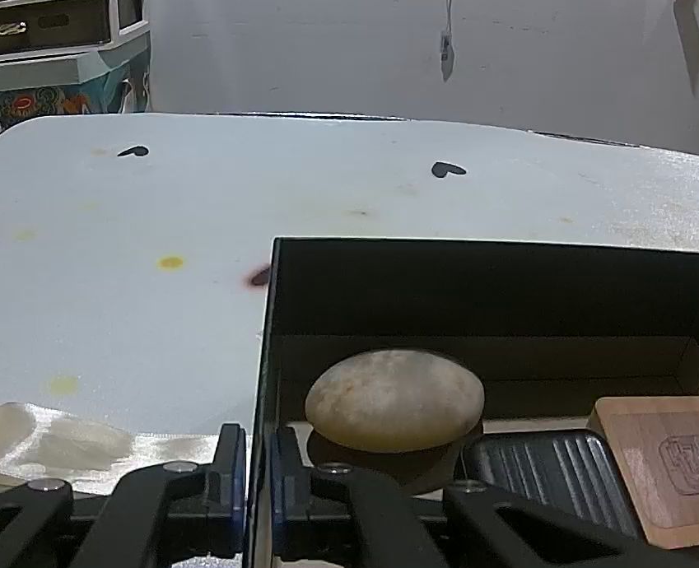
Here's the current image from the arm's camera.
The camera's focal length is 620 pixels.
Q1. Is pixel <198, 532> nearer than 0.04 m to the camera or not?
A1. No

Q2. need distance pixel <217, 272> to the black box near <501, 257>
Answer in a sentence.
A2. The distance from pixel <217, 272> to the black box near <501, 257> is 0.163 m.

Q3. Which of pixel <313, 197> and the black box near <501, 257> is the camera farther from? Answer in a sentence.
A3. Of the two, pixel <313, 197> and the black box near <501, 257>, the farther is pixel <313, 197>.

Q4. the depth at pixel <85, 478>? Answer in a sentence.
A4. Pixel <85, 478> lies at roughly 0.196 m from the camera.

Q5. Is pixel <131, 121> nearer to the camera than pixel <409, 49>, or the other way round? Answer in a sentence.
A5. Comparing pixel <409, 49> with pixel <131, 121>, the nearer to the camera is pixel <131, 121>.

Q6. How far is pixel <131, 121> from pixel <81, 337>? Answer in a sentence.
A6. Measured point to point, pixel <131, 121> and pixel <81, 337> are 0.327 m apart.

